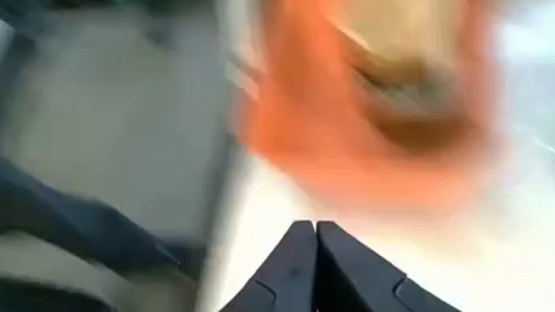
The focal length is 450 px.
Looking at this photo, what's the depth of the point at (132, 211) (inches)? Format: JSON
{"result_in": 53.0}
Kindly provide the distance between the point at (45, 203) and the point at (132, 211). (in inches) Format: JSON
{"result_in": 21.3}
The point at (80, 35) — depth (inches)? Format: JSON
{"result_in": 71.5}
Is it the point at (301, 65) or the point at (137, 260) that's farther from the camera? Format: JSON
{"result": "point at (137, 260)"}
